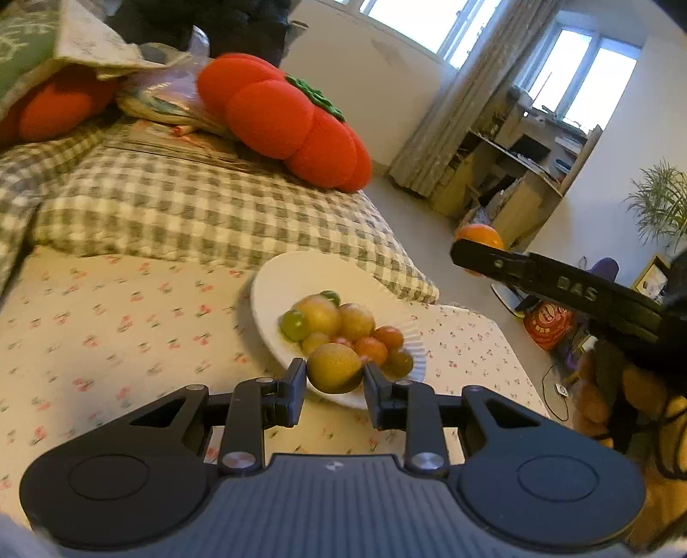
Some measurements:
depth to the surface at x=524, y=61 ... 162 cm
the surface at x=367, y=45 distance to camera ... 168 cm
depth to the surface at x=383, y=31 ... 162 cm
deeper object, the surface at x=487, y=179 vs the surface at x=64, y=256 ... The surface at x=487, y=179
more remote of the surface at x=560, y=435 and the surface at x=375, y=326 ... The surface at x=375, y=326
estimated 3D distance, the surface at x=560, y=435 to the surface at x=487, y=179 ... 252 cm
